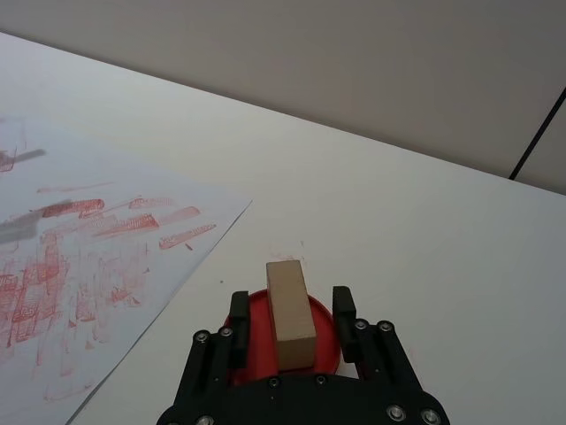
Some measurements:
[request] Depth reading at the spot at pixel (x=525, y=74)? Report lengths in m. Format: JSON
[reply] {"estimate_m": 0.294}
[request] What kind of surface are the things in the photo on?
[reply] They are on a plain white tabletop.
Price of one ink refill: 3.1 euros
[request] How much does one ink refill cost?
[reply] One ink refill costs 3.1 euros.
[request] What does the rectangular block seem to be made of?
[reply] Light-coloured wood
[request] Based on this photo, what's the distance between the spot at pixel (x=122, y=251) and the spot at (x=289, y=310)? Report lengths in m. Format: JSON
[reply] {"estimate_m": 0.143}
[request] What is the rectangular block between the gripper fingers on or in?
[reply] The block is on or in a round red dish.
[request] Estimate depth: the spot at pixel (x=26, y=163). Report lengths in m. Format: JSON
[reply] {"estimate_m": 0.297}
